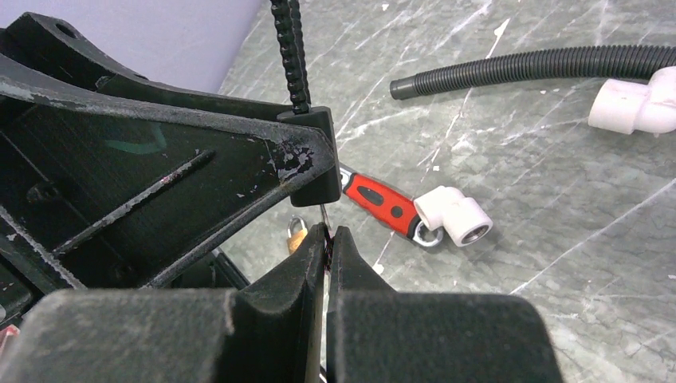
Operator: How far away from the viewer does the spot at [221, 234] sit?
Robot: Looks like 4.1 in.
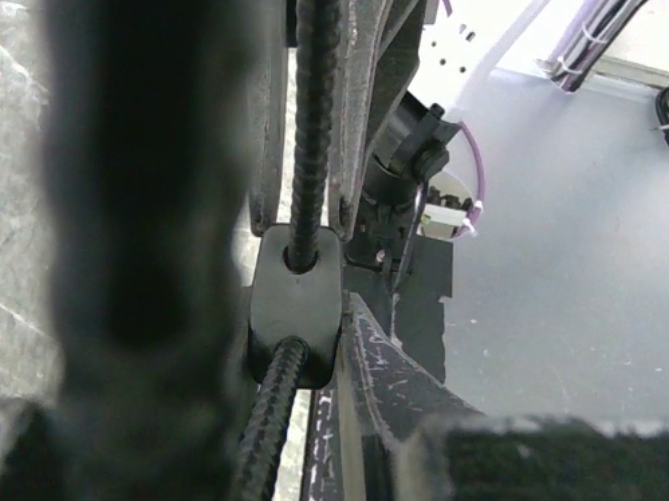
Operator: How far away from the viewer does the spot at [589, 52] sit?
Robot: Looks like 29.7 in.
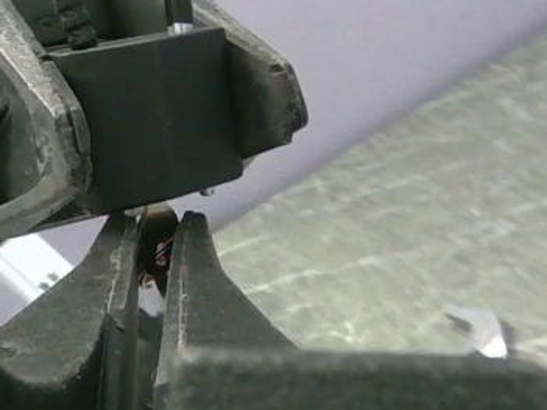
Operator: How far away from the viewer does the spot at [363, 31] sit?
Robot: Looks like 31.8 in.
